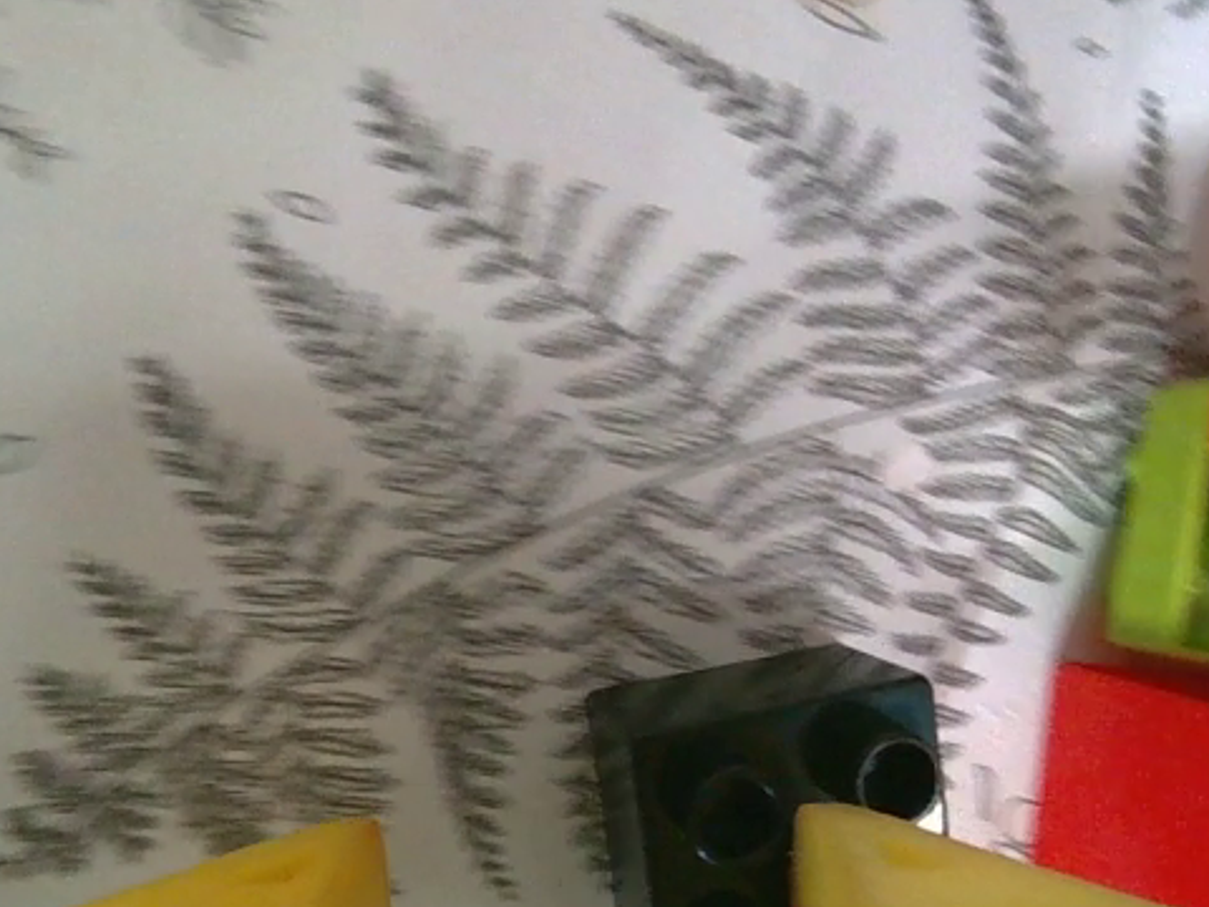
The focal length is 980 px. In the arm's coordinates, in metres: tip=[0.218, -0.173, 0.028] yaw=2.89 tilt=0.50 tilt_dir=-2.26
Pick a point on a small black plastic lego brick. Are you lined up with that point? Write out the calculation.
Small black plastic lego brick: at (751, 779)
Going straight down, the gripper lands at: (555, 811)
Error right in the image ≈ 0.016 m
Error up in the image ≈ 0.007 m
Image right, in the arm's axes = (cos(yaw), sin(yaw)) = (cos(2.89), sin(2.89)) = (-0.969, 0.249)
Image up, in the arm's axes = (-sin(yaw), cos(yaw)) = (-0.249, -0.969)
Move = error right × image right + error up × image up = 0.016 × (-0.969, 0.249) + 0.007 × (-0.249, -0.969) = (-0.017, -0.003) m
New position = tip + move = (0.218, -0.173) + (-0.017, -0.003) = (0.201, -0.176) m
Distance to move = √((-0.017)² + (-0.003)²) = 0.017 m
Lined up (within 0.02 m)? 0.017 < 0.02, so yes
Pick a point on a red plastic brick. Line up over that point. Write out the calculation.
Red plastic brick: at (1192, 792)
Going straight down, the gripper lands at: (555, 811)
Error right in the image ≈ 0.061 m
Error up in the image ≈ 0.004 m
Image right, in the arm's axes = (cos(yaw), sin(yaw)) = (cos(2.89), sin(2.89)) = (-0.969, 0.249)
Image up, in the arm's axes = (-sin(yaw), cos(yaw)) = (-0.249, -0.969)
Move = error right × image right + error up × image up = 0.061 × (-0.969, 0.249) + 0.004 × (-0.249, -0.969) = (-0.060, 0.011) m
New position = tip + move = (0.218, -0.173) + (-0.060, 0.011) = (0.158, -0.162) m
Distance to move = √((-0.060)² + 0.011²) = 0.061 m
Already lined up (within 0.02 m)? 0.061 ≥ 0.02, so no
